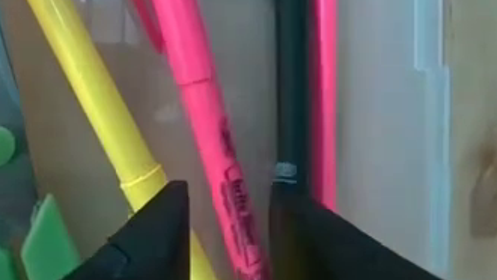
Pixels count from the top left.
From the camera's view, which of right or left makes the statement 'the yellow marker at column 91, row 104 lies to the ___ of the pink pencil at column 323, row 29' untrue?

Right.

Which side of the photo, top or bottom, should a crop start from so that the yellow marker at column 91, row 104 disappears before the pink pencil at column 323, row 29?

Bottom.

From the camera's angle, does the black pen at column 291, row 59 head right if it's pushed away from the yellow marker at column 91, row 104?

Yes.

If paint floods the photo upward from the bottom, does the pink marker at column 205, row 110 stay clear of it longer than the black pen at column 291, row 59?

No.

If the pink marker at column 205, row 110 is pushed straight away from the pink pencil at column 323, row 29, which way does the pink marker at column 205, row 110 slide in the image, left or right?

Left.

